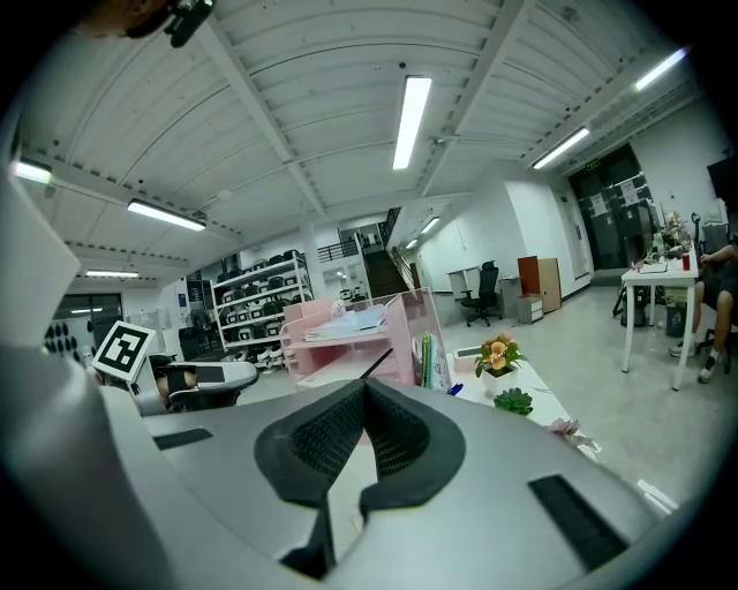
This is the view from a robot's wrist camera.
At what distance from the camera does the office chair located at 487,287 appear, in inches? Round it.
Around 111 inches
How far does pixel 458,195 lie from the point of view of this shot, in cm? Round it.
Around 319 centimetres
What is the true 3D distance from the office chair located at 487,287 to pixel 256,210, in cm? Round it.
Around 441 centimetres
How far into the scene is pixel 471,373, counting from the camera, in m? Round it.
Around 0.45 metres
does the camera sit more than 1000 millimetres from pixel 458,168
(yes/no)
Yes
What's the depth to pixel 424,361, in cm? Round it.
Around 36 centimetres
